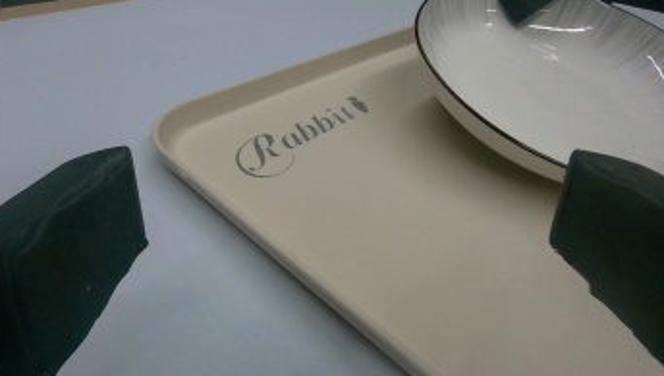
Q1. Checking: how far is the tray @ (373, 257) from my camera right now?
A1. 17 cm

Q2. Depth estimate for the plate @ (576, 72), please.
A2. 29 cm

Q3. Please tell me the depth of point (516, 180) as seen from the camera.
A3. 22 cm

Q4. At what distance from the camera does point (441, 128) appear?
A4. 25 cm

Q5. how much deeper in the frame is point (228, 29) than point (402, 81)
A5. 5 cm

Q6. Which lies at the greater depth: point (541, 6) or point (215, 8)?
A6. Point (215, 8)

